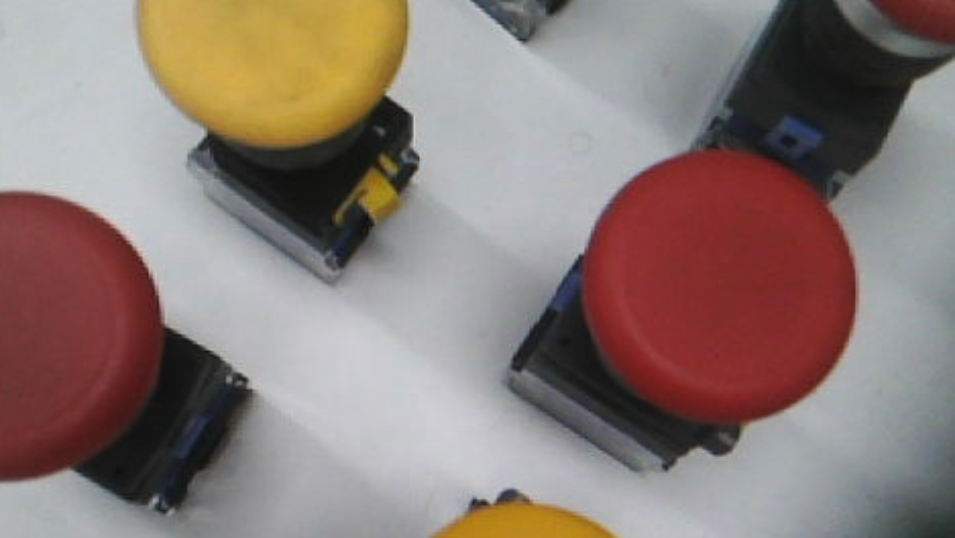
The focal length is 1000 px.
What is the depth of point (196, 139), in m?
0.214
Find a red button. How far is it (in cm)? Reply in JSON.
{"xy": [13, 329], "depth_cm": 13.0}
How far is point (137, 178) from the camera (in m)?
0.212
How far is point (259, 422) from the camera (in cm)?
20.5
